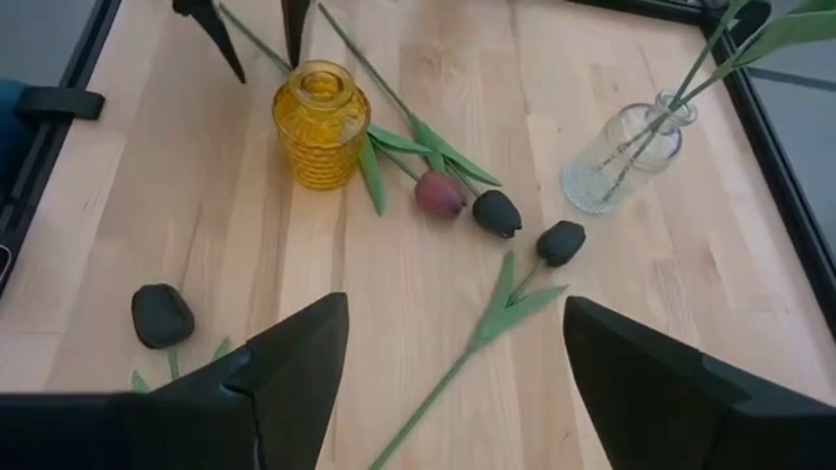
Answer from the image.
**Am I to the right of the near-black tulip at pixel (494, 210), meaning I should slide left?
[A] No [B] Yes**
[A] No

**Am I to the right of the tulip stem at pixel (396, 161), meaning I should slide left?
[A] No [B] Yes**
[B] Yes

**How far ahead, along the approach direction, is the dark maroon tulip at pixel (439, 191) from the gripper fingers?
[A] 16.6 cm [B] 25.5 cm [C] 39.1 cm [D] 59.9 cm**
[B] 25.5 cm

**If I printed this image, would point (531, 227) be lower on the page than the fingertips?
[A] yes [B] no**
[B] no

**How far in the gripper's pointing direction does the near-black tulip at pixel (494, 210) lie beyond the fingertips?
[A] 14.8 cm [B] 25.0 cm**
[B] 25.0 cm

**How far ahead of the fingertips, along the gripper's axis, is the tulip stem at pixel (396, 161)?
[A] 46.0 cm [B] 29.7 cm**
[B] 29.7 cm

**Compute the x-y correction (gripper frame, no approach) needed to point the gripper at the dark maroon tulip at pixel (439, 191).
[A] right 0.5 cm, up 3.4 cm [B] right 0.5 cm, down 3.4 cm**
[B] right 0.5 cm, down 3.4 cm

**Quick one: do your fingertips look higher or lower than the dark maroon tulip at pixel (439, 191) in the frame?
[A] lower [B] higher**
[A] lower

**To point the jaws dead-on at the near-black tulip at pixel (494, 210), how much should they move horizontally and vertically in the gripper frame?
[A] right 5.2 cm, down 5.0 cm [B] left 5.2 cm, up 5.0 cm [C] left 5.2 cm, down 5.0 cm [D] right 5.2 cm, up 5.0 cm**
[A] right 5.2 cm, down 5.0 cm

